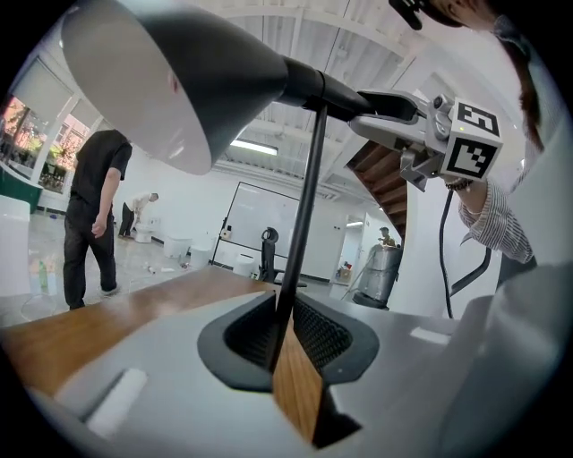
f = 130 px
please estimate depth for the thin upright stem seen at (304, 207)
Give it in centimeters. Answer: 10.2 cm
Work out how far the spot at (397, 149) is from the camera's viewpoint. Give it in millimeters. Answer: 129 mm
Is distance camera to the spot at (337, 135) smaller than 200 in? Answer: yes
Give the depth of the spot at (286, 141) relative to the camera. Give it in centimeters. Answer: 244.0 cm
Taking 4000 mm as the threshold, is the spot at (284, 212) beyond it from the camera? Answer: no
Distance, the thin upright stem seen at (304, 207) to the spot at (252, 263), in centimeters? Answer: 293.0 cm
